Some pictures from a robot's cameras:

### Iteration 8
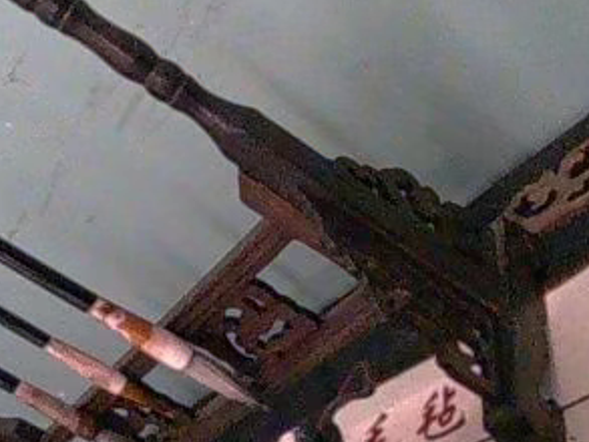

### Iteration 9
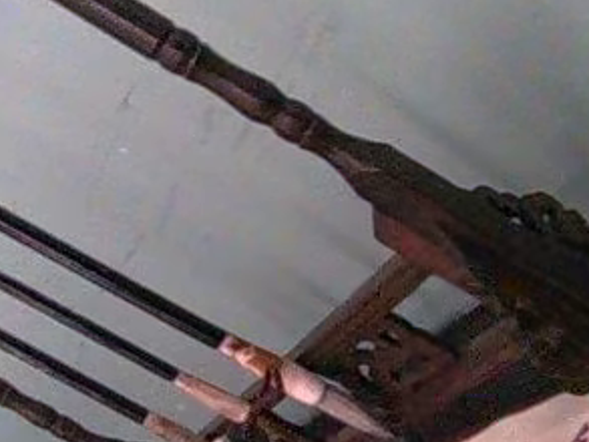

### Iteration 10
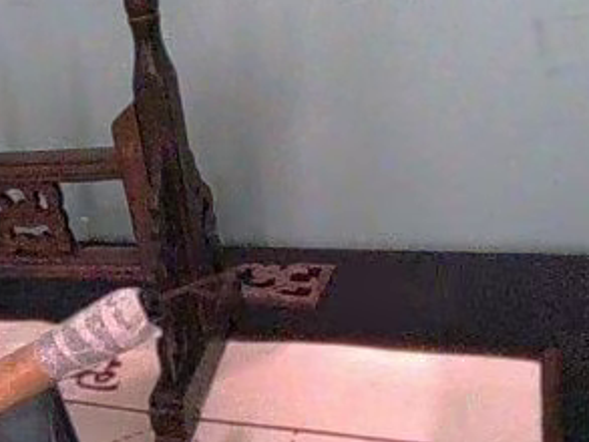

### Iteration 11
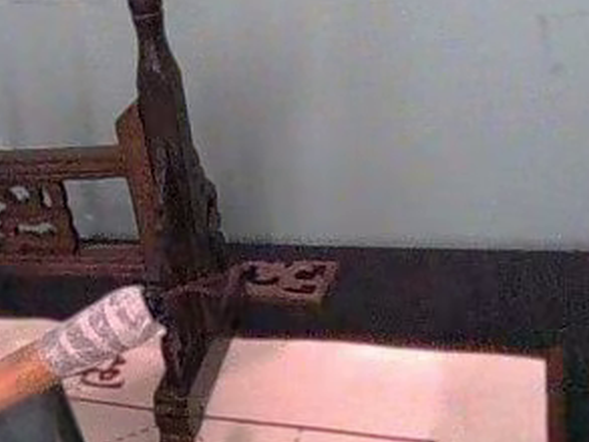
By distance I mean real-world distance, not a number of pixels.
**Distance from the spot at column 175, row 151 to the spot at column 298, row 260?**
approximately 0.143 m

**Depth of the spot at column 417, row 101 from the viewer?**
approximately 0.389 m

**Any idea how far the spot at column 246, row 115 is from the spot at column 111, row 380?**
approximately 0.154 m

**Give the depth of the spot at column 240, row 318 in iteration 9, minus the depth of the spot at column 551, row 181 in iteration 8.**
0.175 m

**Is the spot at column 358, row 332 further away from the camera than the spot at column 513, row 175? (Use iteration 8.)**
nope

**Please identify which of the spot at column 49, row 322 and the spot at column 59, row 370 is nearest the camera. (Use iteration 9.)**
the spot at column 59, row 370

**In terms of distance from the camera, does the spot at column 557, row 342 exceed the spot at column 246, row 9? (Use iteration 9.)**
nope

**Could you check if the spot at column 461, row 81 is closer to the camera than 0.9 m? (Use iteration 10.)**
yep

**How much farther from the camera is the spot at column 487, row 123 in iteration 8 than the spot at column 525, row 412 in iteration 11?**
0.066 m

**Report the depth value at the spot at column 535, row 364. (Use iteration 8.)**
approximately 0.270 m

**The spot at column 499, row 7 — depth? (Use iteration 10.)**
approximately 0.360 m

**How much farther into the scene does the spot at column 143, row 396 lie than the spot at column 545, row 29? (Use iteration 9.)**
approximately 0.287 m

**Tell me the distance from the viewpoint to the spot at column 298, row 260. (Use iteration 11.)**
approximately 0.420 m

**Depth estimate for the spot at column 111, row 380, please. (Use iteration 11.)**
approximately 0.343 m

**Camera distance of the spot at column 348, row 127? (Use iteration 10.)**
approximately 0.402 m

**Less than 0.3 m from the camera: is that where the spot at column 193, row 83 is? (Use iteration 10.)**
nope

